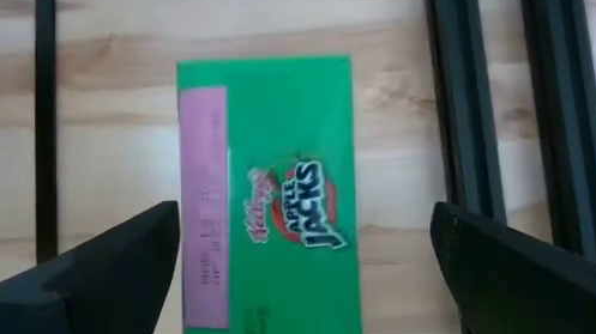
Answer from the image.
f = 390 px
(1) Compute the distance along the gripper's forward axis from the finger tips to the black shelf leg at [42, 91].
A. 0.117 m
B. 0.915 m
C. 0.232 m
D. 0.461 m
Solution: A.
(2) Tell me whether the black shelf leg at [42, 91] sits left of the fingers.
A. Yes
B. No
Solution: A.
